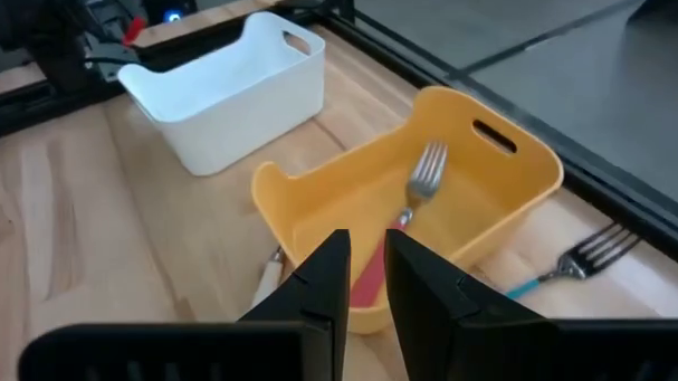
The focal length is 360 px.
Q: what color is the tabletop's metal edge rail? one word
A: Black
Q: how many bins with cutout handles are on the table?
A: There are two bins.
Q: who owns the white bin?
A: Can't tell from the photo.
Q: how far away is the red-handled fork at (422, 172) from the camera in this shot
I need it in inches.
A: 13.4 inches
